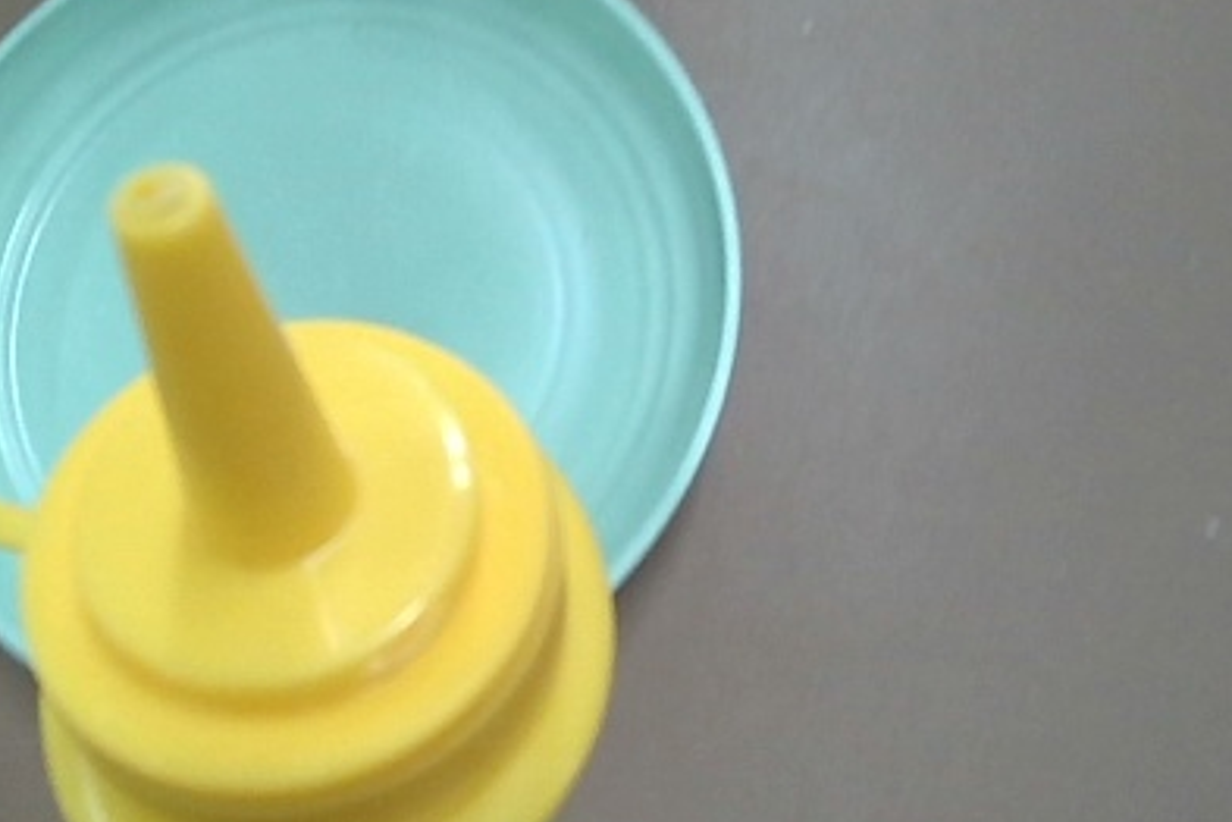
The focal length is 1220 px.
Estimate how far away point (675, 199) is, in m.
0.28
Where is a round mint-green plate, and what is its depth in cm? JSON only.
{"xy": [452, 142], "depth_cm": 29.7}
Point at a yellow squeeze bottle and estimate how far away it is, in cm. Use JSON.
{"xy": [321, 588], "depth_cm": 9.3}
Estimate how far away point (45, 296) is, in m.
0.30
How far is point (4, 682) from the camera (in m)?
0.28
